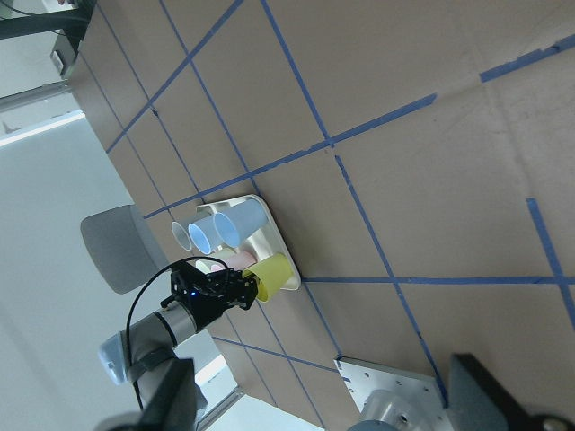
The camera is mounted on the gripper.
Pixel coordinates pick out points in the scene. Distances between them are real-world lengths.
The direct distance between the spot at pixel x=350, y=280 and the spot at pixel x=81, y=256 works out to 201.3 cm.
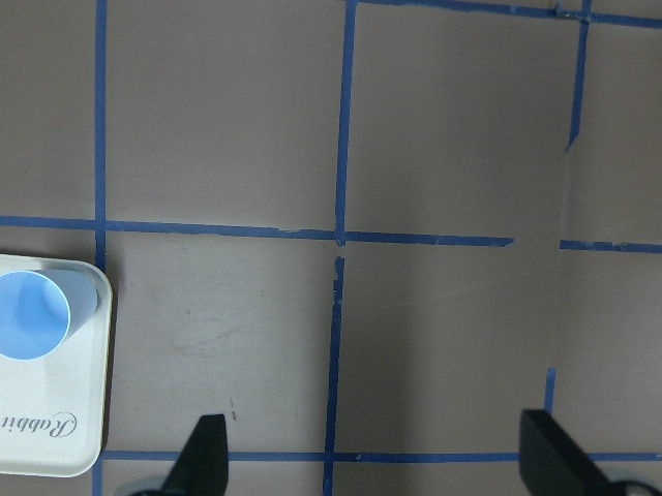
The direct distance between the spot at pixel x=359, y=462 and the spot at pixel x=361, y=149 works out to 33.5 cm.
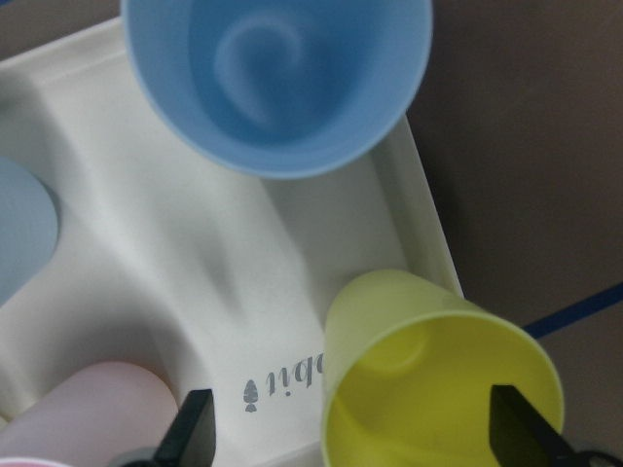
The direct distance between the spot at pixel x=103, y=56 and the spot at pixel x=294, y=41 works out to 7.8 cm.
